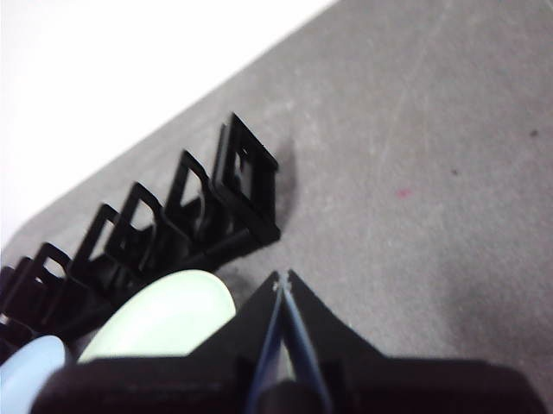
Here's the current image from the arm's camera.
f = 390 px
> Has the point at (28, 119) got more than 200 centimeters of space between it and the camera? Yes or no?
no
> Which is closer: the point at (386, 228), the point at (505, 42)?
the point at (386, 228)
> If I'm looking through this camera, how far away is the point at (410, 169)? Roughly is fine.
30 centimeters
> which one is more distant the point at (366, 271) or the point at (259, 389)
the point at (366, 271)
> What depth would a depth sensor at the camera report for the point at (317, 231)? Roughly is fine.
32 centimeters
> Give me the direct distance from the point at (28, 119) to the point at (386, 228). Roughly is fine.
84 centimeters
